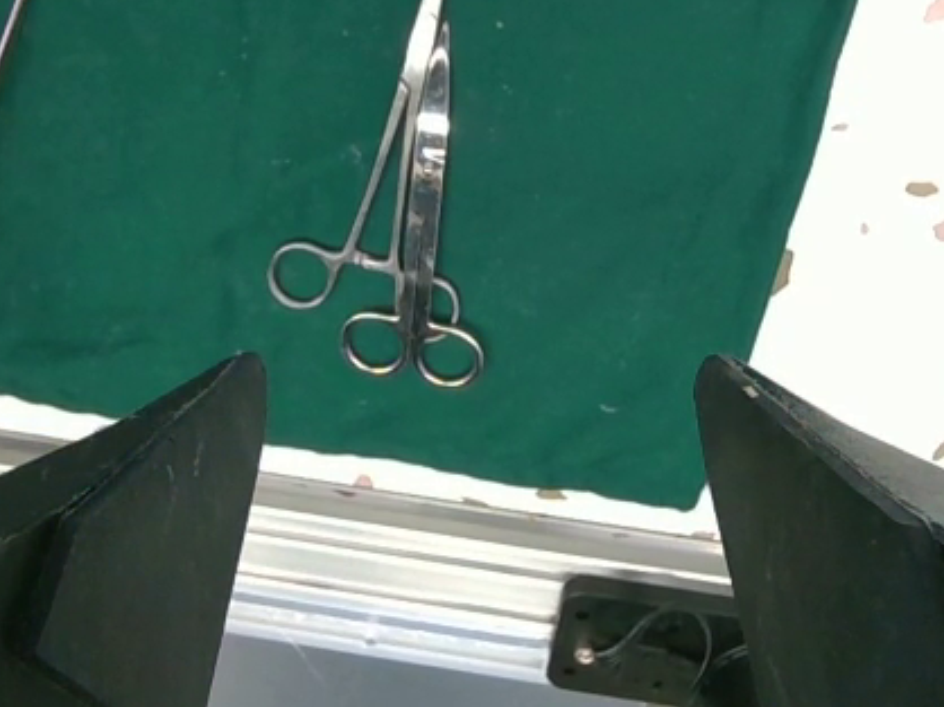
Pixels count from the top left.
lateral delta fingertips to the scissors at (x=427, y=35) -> 17 mm left, roughly.
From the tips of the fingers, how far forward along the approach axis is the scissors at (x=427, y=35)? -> Roughly 145 mm ahead of the tips.
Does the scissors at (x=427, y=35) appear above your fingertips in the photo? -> Yes.
